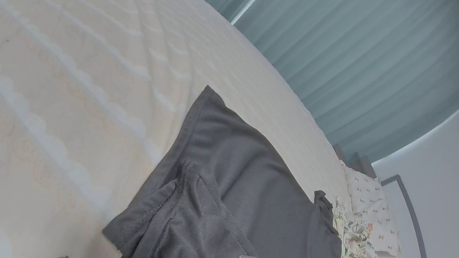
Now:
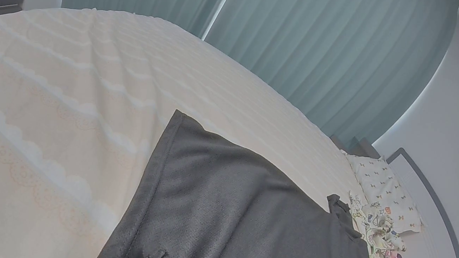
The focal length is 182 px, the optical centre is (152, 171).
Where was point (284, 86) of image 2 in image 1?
[301, 86]
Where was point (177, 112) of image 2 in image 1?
[207, 87]
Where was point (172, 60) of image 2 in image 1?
[204, 41]
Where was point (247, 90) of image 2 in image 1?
[265, 82]
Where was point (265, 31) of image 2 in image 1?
[295, 30]
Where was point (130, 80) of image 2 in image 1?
[170, 53]
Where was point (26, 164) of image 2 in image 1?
[97, 103]
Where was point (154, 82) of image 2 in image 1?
[189, 59]
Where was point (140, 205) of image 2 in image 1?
[179, 147]
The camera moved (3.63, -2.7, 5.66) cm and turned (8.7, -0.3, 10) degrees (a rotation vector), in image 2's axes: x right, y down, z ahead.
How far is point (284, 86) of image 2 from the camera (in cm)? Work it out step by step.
Match in image 1: (301, 86)
Lens distortion: too large to triangulate
Depth ≈ 116.9 cm
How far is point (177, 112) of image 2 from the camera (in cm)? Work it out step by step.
Match in image 1: (207, 87)
Lens distortion: too large to triangulate
Depth ≈ 23.4 cm
